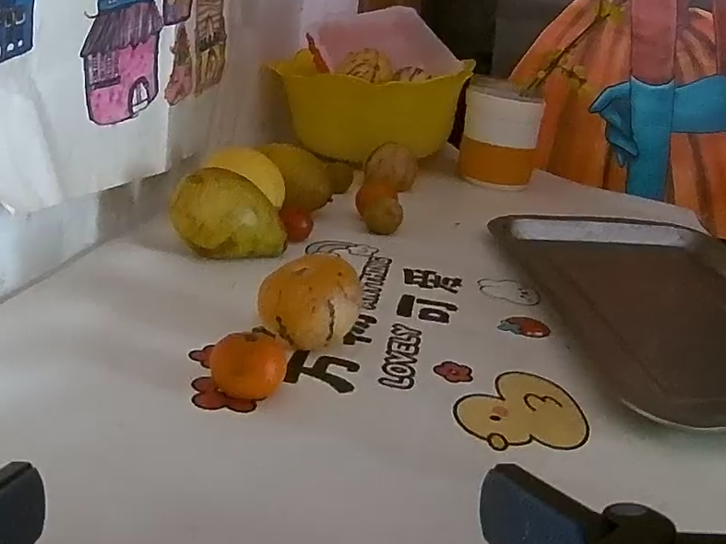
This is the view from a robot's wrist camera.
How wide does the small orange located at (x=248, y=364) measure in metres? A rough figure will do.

0.03 meters

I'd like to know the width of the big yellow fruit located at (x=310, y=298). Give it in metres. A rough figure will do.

0.05 meters

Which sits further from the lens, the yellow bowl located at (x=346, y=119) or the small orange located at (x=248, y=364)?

the yellow bowl

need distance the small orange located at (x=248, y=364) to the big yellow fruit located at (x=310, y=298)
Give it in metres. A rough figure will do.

0.05 meters

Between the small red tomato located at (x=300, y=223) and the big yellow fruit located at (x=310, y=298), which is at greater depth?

the small red tomato

